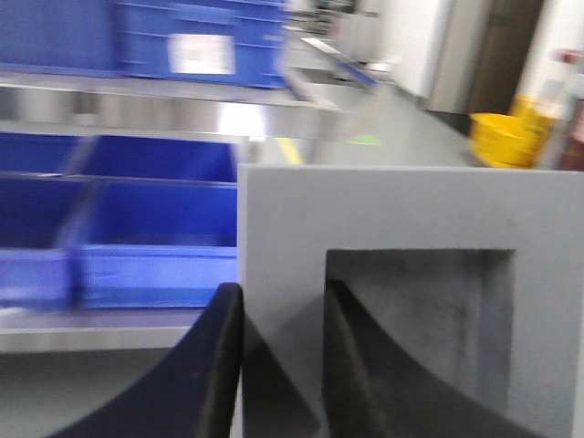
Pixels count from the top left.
estimated depth of pixel (373,364): 0.080 meters
less depth (pixel (234,104) vs pixel (516,361)): pixel (516,361)
pixel (184,366) z distance from camera: 0.078 meters
camera range to pixel (106,33): 0.823 meters
estimated depth of pixel (297,374): 0.116 meters
distance from camera to pixel (88,405): 1.250 meters
